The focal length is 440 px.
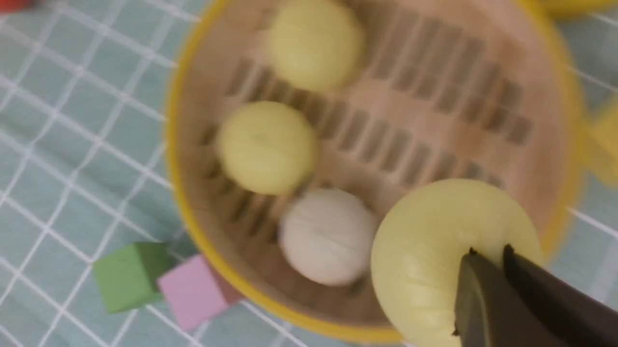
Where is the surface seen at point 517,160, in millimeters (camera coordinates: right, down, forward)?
(114, -12, 252)

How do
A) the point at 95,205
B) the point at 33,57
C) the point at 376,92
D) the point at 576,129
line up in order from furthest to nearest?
the point at 33,57 → the point at 95,205 → the point at 376,92 → the point at 576,129

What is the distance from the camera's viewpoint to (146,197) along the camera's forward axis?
0.349 meters

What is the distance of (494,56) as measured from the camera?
0.869 ft

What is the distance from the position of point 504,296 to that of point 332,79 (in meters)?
0.187

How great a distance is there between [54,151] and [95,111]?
2.02 inches

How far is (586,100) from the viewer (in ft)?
0.865

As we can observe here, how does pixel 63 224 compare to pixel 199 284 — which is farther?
pixel 63 224

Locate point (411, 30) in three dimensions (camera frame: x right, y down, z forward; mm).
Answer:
(58, -95, 274)

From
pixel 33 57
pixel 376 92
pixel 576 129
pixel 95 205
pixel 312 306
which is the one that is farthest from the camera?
pixel 33 57

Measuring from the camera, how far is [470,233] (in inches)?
4.60

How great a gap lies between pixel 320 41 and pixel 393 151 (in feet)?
0.257

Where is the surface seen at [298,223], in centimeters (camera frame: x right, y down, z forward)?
(-1.0, 2.2, 22.8)

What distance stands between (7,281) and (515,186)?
0.405m

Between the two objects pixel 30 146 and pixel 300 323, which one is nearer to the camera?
pixel 300 323

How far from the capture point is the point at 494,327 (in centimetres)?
7.5

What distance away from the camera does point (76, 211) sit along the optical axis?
0.366m

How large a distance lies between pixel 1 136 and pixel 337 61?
0.344 metres

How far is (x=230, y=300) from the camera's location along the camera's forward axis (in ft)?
0.859

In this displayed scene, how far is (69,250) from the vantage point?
0.361 m

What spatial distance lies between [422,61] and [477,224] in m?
0.179

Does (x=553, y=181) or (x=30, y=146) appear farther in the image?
(x=30, y=146)

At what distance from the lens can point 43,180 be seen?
38.2 cm
